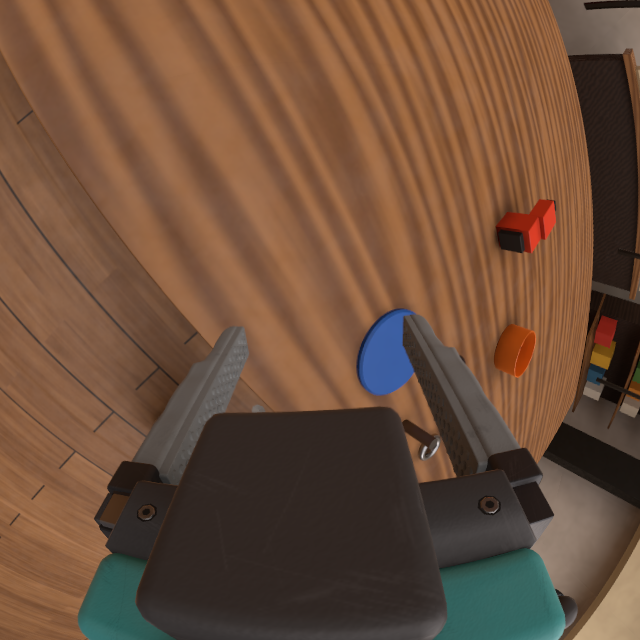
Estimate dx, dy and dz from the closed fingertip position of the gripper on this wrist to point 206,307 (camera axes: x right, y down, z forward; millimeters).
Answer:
(-104, -19, 116)

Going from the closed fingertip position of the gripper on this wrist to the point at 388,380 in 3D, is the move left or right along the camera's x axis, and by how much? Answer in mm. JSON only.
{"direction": "right", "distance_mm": 92}

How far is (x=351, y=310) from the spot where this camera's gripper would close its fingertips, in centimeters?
21.3

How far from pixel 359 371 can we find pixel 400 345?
2.77 inches

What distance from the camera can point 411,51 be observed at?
0.315 meters

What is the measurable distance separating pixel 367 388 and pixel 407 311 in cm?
11.3

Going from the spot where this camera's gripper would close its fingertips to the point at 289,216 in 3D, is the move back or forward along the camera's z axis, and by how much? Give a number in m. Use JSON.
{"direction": "forward", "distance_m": 0.134}

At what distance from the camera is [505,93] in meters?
0.443

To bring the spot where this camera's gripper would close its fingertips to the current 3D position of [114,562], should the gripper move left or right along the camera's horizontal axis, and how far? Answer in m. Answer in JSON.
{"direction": "left", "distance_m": 0.039}

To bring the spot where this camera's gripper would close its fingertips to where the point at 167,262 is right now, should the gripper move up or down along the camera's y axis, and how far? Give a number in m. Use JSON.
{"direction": "up", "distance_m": 0.056}

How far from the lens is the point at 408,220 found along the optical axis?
38.9 cm

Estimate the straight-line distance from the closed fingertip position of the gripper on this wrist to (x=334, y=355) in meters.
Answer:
0.218

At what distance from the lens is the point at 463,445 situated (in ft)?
0.271

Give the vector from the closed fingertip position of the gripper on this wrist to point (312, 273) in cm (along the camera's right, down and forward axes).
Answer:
(-1.0, -5.5, 16.7)

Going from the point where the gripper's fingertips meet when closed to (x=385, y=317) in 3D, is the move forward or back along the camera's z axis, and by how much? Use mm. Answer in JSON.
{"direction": "forward", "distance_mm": 235}

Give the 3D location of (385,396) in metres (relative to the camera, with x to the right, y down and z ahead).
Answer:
(0.094, 0.110, 0.461)

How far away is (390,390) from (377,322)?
11.0 cm

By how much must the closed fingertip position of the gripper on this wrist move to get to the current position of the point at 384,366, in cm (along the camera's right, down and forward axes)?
(8.3, 5.3, 25.7)

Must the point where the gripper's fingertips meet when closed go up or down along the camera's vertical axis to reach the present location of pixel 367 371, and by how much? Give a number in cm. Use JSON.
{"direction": "down", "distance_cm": 5.7}

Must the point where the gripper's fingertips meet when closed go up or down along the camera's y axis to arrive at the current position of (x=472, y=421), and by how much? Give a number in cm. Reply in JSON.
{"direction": "down", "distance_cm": 2.1}
